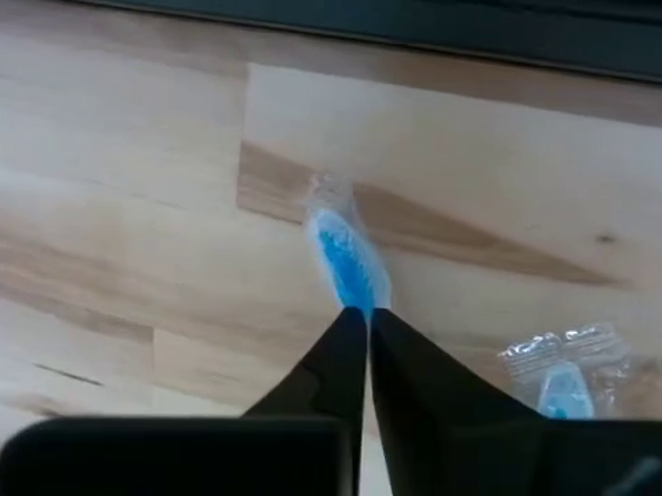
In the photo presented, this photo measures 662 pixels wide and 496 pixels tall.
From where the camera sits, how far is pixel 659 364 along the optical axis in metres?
0.118

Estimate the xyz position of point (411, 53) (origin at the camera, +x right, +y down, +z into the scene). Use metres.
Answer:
(0.020, -0.048, 0.110)

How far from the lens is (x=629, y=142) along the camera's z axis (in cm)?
10.6

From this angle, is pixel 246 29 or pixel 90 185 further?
pixel 90 185

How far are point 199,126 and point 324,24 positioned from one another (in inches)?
1.84

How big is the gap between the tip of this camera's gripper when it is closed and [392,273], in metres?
0.023

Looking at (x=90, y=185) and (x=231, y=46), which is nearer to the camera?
(x=231, y=46)

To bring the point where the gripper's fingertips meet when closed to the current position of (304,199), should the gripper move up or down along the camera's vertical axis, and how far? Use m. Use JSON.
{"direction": "up", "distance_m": 0.033}

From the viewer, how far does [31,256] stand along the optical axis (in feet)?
0.507

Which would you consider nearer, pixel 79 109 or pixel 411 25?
pixel 411 25

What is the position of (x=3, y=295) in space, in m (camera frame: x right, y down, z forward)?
(-0.122, 0.018, 0.163)

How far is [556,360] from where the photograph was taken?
4.85 inches

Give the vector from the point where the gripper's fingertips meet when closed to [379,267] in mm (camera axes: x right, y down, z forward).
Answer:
(5, -13, 18)

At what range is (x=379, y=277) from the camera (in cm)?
12.7

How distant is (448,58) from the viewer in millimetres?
109

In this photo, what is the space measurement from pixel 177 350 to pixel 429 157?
0.104 metres

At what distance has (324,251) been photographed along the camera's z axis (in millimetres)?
127

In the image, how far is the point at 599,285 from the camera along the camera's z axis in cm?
11.6

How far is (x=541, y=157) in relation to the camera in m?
0.111

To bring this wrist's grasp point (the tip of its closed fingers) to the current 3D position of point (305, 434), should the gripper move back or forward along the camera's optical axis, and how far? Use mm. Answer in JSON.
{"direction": "back", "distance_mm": 75}

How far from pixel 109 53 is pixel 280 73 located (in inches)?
2.07

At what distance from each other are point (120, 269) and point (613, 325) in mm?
148

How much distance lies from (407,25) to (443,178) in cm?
3.8

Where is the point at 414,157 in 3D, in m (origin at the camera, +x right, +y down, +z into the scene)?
(0.022, -0.024, 0.117)

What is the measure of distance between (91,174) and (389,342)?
111 millimetres
